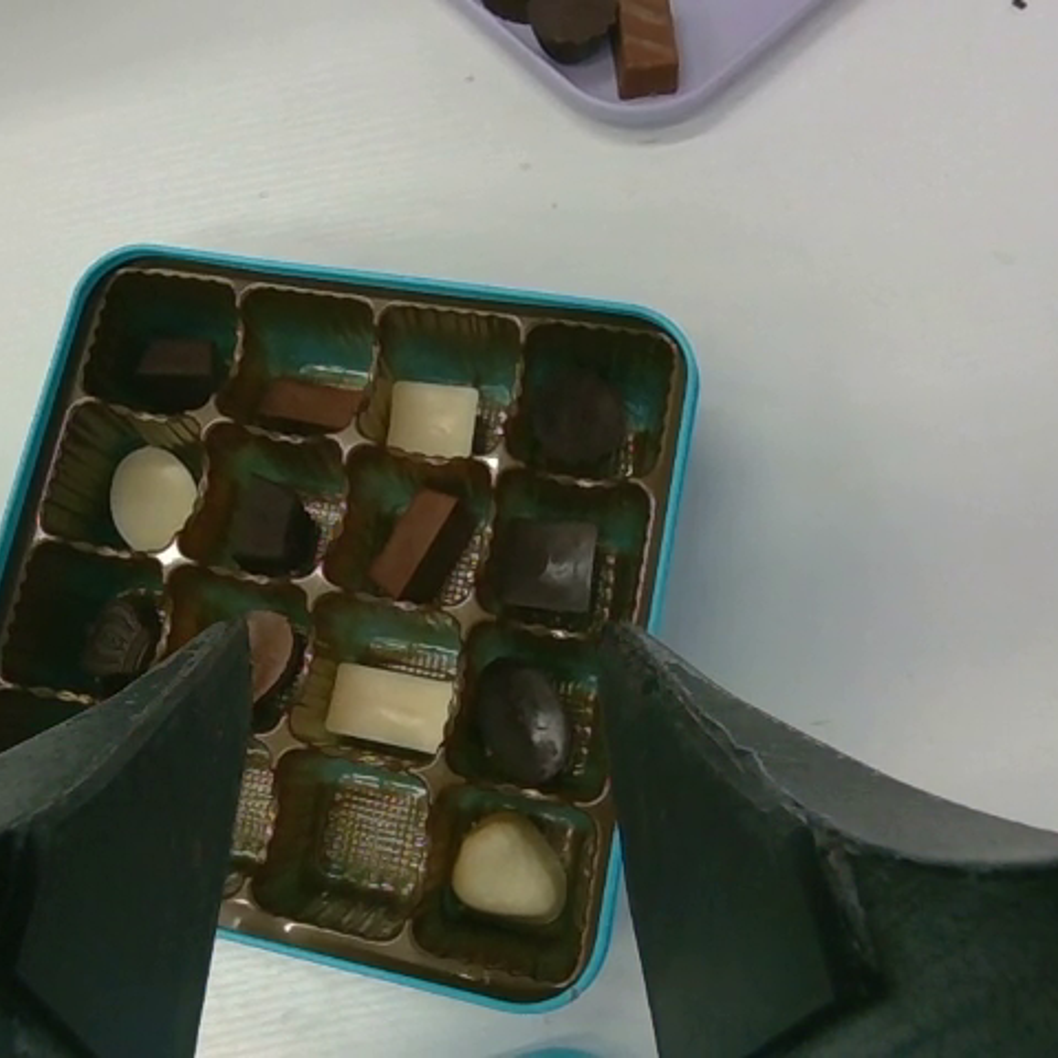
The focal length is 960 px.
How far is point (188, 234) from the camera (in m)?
0.349
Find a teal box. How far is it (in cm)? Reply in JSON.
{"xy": [206, 336], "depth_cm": 30.0}
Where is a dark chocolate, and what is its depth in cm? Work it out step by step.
Position in the image: (523, 726)
Edge pixels: (494, 661), (548, 782)
Size in the image = √((548 − 494)² + (782 − 661)²) = 133 px
True size ≈ 3.6 cm
Distance from the camera = focal length × true size / size in the image = 960 × 3.6 / 133 = 26.0 cm
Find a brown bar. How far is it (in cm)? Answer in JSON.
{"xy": [653, 82], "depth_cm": 32.8}
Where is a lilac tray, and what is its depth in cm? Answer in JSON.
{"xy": [719, 49], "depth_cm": 33.6}
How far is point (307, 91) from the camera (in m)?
0.357
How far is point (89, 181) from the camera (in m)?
0.361
